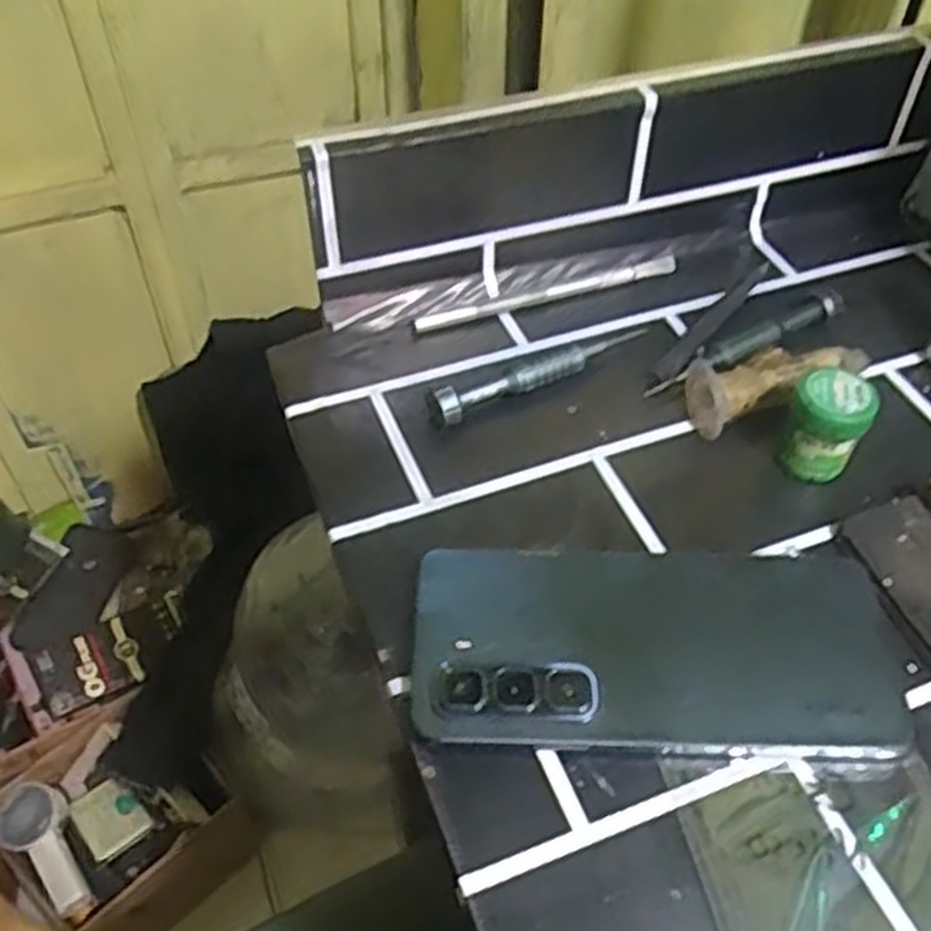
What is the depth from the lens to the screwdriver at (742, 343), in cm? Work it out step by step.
Opposite edges: (644, 394), (840, 296)
Physical size across the view: about 10.1 cm
Size in pixels = sqrt((840 - 644)^2 + (394 - 296)^2) = 219 px
Focal length: about 920 px
Depth = focal length * physical size / size in pixels = 920 * 10.1 / 219 = 42.4 cm
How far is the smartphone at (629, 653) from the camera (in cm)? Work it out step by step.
Opposite edges: (414, 650), (900, 656)
Physical size across the view: about 17.1 cm
Size in pixels = sqrt((900 - 414)^2 + (656 - 650)^2) = 486 px
Depth = focal length * physical size / size in pixels = 920 * 17.1 / 486 = 32.4 cm
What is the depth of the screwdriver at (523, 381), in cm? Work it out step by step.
Opposite edges: (426, 403), (645, 333)
Physical size across the view: about 10.3 cm
Size in pixels = sqrt((645 - 426)^2 + (403 - 333)^2) = 230 px
Depth = focal length * physical size / size in pixels = 920 * 10.3 / 230 = 41.2 cm
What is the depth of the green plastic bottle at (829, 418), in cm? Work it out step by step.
Opposite edges: (848, 371), (805, 482)
Physical size across the view: about 4.9 cm
Size in pixels = sqrt((848 - 805)^2 + (482 - 371)^2) = 119 px
Depth = focal length * physical size / size in pixels = 920 * 4.9 / 119 = 37.9 cm
